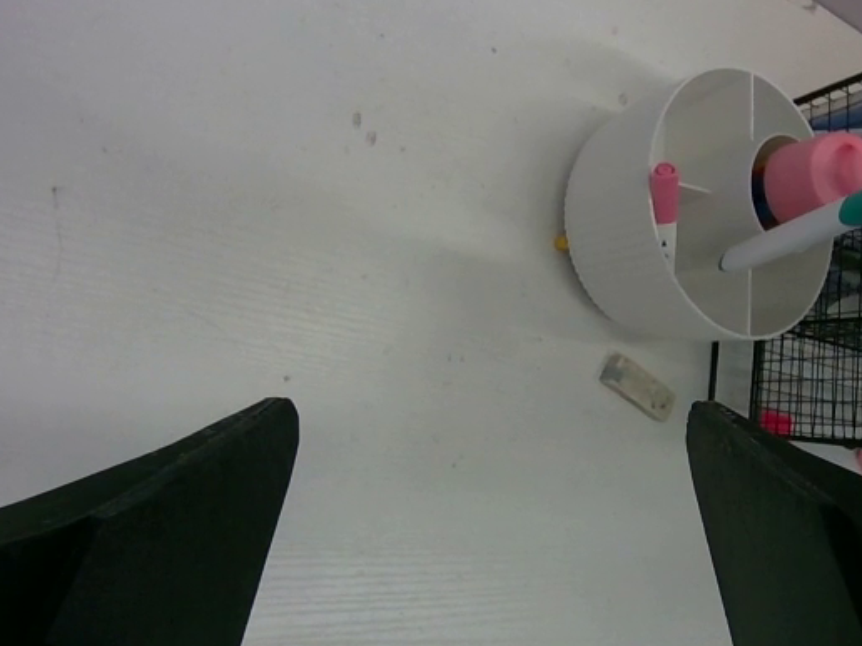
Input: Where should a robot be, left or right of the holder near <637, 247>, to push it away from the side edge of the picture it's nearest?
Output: right
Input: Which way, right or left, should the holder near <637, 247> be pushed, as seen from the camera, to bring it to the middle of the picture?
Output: left
